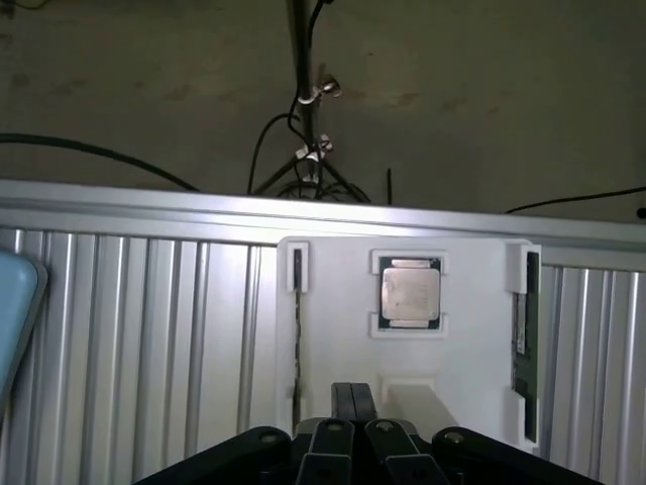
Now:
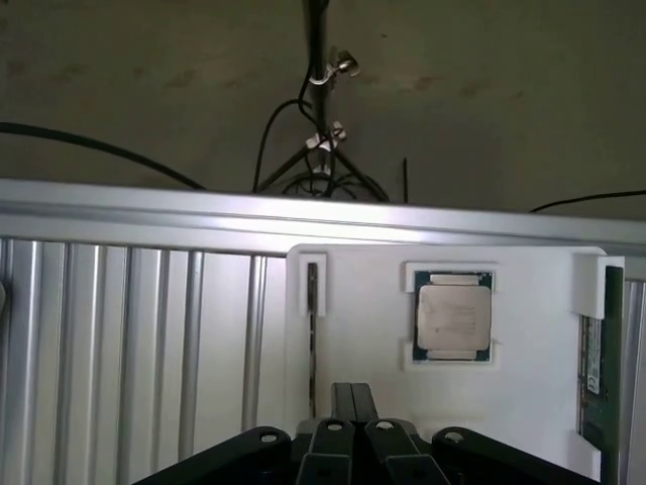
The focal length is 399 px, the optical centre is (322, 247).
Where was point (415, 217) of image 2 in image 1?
[381, 215]
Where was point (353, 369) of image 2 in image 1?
[331, 337]
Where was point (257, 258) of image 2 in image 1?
[253, 247]
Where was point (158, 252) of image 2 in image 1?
[172, 242]
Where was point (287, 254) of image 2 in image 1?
[277, 244]
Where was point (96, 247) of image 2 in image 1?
[121, 238]
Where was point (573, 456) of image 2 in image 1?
[506, 406]
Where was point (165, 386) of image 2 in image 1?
[176, 353]
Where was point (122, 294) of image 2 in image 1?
[142, 277]
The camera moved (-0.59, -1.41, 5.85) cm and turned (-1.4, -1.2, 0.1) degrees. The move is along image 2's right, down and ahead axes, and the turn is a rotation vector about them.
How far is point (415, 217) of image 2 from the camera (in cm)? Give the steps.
Match in image 1: (381, 215)
Lens distortion: small
With the camera's turn undone = (381, 215) rotated by (1.4, 1.2, -0.1) degrees = (390, 205)
Disparity in x = 390 - 415 = -25 px
Pixels from centre = 390 - 322 = 68 px
Depth = (focal length * move right - pixels from centre * move ahead) / disparity = (399 * (-0.59) - 68 * 5.85) / (-25) = (-235.41 - 397.8) / (-25) = -633.21 / (-25) = 25.3 cm
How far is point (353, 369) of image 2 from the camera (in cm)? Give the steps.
Match in image 1: (331, 337)
Lens distortion: small
With the camera's turn undone = (331, 337) rotated by (1.4, 1.2, -0.1) degrees = (339, 327)
Disparity in y = 327 - 369 = -42 px
Pixels from centre = 327 - 247 = 80 px
Depth = (focal length * move down - pixels from centre * move ahead) / disparity = (399 * (-1.41) - 80 * 5.85) / (-42) = (-562.59 - 468) / (-42) = -1030.59 / (-42) = 24.5 cm
